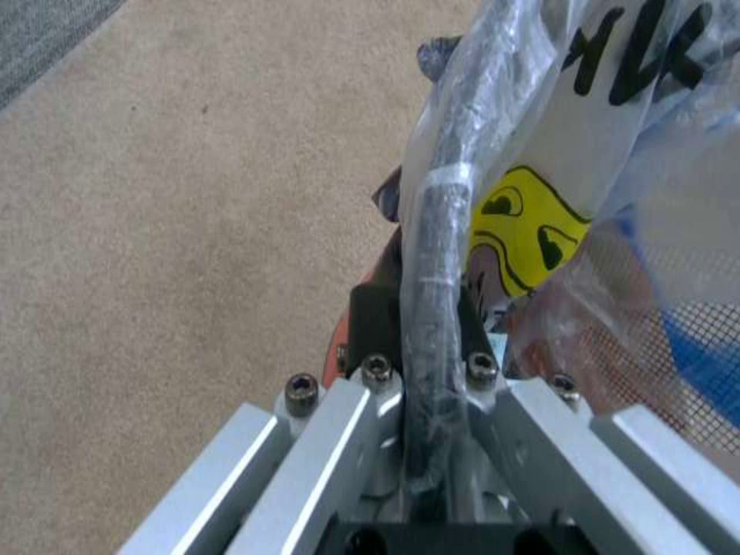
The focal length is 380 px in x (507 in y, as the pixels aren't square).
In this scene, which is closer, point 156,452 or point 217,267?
point 156,452

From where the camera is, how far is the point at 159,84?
487mm

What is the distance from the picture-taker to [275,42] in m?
0.548

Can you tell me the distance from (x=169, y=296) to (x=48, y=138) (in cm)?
21.0

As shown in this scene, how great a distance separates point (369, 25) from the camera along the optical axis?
0.597 metres

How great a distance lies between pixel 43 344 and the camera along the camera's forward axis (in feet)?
1.200

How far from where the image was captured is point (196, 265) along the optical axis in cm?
42.4

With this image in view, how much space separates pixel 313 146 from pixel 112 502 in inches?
14.44

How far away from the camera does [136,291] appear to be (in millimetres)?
401

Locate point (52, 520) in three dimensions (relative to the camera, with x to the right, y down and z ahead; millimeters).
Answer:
(-275, 159, 324)

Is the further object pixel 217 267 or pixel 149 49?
pixel 149 49

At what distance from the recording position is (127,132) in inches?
18.00

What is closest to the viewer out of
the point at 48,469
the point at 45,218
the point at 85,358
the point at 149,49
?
the point at 48,469

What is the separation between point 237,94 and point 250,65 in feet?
0.143

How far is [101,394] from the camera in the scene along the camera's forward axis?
0.363 m

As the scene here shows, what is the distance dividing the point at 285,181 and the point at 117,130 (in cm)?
20.7

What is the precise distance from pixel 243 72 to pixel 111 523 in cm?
42.5

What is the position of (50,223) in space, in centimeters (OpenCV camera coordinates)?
(-34.7, -4.4, 40.6)

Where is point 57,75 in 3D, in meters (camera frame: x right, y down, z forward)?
(-0.388, -0.189, 0.463)

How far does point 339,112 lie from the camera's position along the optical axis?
1.746ft

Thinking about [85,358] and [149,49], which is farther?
[149,49]

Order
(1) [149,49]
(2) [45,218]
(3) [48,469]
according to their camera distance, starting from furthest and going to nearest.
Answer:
(1) [149,49]
(2) [45,218]
(3) [48,469]

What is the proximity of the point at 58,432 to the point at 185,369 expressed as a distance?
0.112m
